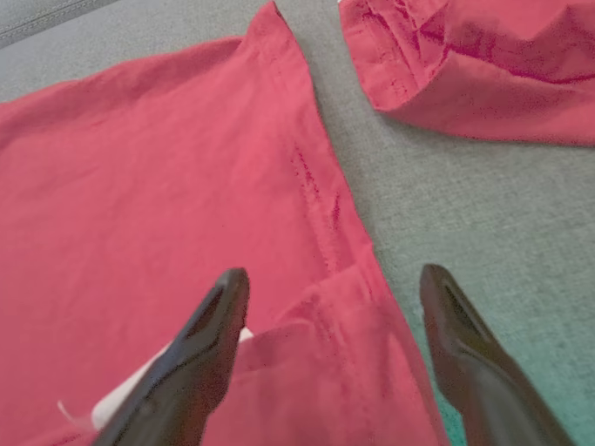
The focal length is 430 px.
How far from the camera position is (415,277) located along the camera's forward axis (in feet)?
0.417

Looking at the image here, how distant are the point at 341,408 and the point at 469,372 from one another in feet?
0.160

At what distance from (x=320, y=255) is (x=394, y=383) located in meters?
0.046

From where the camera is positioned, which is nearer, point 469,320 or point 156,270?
point 469,320

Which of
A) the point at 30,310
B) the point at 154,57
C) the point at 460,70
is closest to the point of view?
the point at 460,70

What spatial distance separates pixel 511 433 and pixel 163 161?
16.0 cm

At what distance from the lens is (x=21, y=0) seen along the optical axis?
47.8 centimetres

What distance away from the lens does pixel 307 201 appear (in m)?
0.149

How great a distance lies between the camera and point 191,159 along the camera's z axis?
0.179m

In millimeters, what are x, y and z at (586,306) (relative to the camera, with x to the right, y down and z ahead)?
(80, 23, 111)

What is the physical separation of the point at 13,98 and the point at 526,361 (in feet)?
0.914

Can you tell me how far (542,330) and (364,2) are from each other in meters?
0.168

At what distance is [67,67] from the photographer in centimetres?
25.7

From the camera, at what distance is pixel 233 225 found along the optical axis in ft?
0.505

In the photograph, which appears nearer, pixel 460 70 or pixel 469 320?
pixel 469 320

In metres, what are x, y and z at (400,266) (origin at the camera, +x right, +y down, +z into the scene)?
(0.032, 0.013, 0.130)

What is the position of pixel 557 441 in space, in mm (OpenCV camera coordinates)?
(38, 32, 58)

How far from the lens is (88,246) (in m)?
0.164

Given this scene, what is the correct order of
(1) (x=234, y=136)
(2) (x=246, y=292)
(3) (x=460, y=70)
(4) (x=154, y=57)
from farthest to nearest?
(4) (x=154, y=57), (1) (x=234, y=136), (3) (x=460, y=70), (2) (x=246, y=292)

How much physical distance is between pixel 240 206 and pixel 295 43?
0.086 metres

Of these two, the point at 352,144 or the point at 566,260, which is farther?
the point at 352,144

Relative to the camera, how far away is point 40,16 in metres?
0.471

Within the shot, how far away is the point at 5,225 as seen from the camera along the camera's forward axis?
0.183 metres
